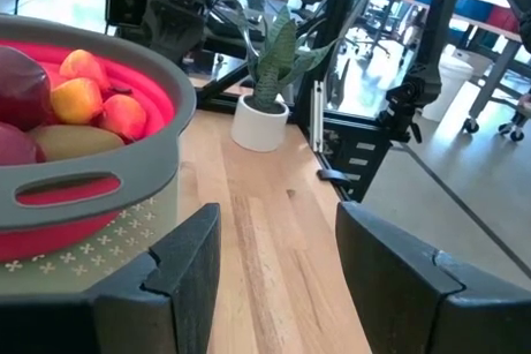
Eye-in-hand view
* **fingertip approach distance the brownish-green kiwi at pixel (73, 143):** 3.8 inches
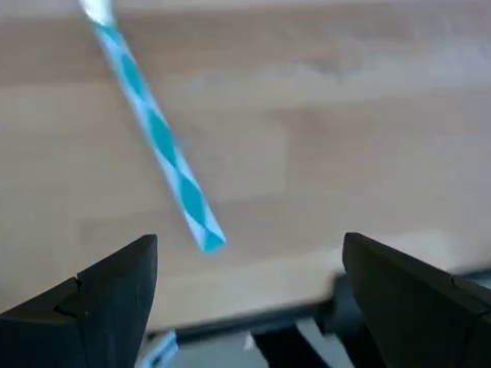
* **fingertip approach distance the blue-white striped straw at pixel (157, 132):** 2.3 inches
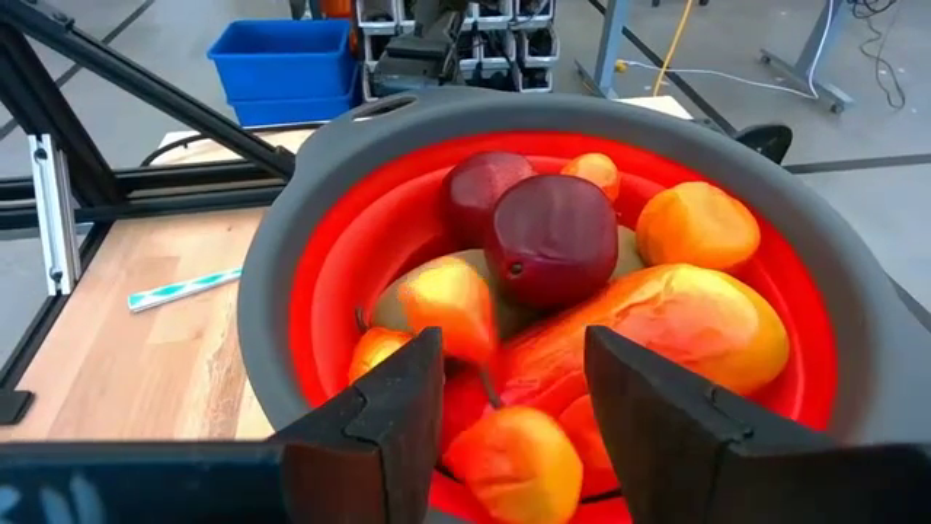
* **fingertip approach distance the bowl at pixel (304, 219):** 2.7 inches
